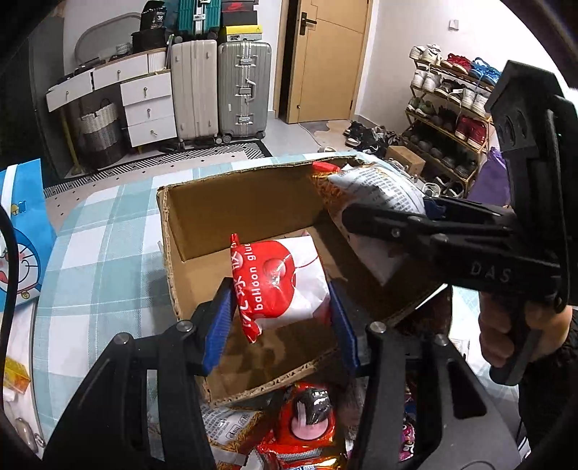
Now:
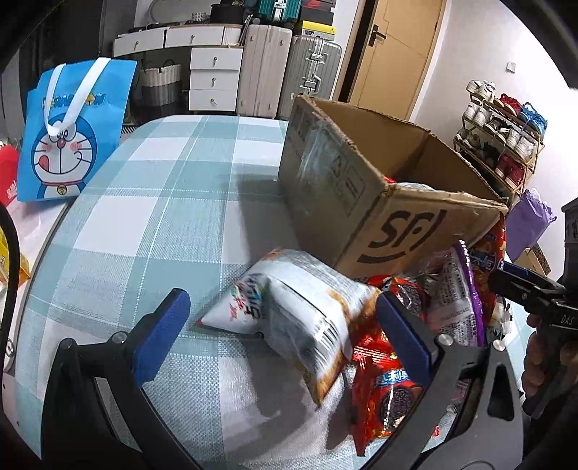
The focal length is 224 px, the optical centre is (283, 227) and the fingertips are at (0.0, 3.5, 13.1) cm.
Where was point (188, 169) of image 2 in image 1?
[106, 274]
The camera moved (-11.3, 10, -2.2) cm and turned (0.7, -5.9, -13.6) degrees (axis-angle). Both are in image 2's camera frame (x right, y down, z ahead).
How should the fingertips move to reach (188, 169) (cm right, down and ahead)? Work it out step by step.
Same point in image 1: (106, 274)
Lens distortion: too large to triangulate
Depth ≈ 31.1 cm
Right of the camera ≈ -14.6 cm
Down from the camera ≈ -8.8 cm
Offset = (right, down, depth) − fingertips = (-14.6, -8.8, 31.1) − (0.0, 3.5, 13.1) = (-14.6, -12.3, 18.0) cm
Is that point where the fingertips would close? no
